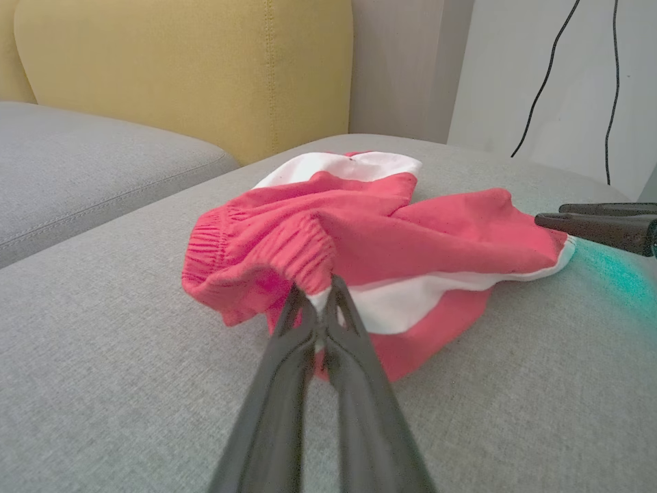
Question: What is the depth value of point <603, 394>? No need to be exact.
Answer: Seen from the camera, point <603, 394> lies at a depth of 18cm.

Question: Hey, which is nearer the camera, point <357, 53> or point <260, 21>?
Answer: Of point <260, 21> and point <357, 53>, the one nearer the lens is point <260, 21>.

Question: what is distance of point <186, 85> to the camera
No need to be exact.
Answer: The range from the camera to point <186, 85> is 69cm.

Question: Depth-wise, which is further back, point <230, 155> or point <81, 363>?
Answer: In terms of distance to the camera, between point <230, 155> and point <81, 363> the larger belongs to point <230, 155>.

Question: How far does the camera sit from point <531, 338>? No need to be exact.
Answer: Point <531, 338> lies at roughly 21cm from the camera.

